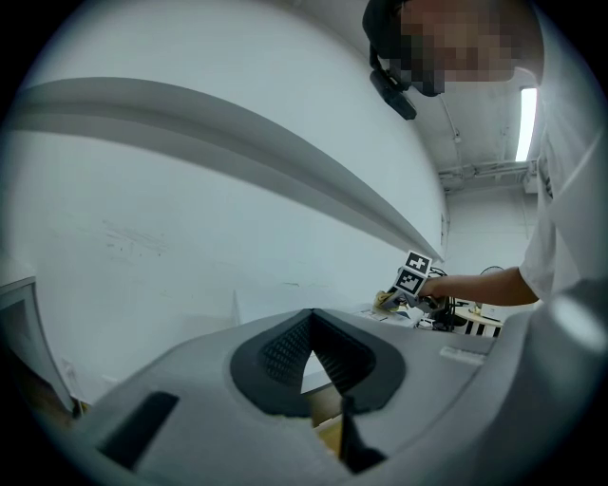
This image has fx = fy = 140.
**Question:** Let me know the depth of the spot at <323, 227>. In inches, please. No need to be exact.
**Answer:** About 27 in

**Question:** Straight-line distance, the spot at <228, 145> to the spot at <284, 196> in inches? No need to be exact.
**Answer:** About 12 in

**Question:** Determine whether the spot at <399, 228> is located at a distance greater than 83 in from the camera. Return a boolean.
**Answer:** False

**Question:** please estimate depth for the spot at <421, 136>
In inches, please. No need to be exact.
**Answer:** About 54 in

**Question:** Can you tell me whether the spot at <213, 240> or the spot at <284, 196> is closer to the camera?
**Answer:** The spot at <213, 240>

**Question:** Find the depth of the spot at <228, 145>. In inches, please. No need to be exact.
**Answer:** About 17 in

**Question:** Please determine how far apart the spot at <421, 136> and the spot at <323, 227> are. In inches, please. No need to be exact.
**Answer:** About 84 in

**Question:** how far is it the spot at <326, 366> to the spot at <399, 228>
In inches, please. No need to be exact.
**Answer:** About 50 in

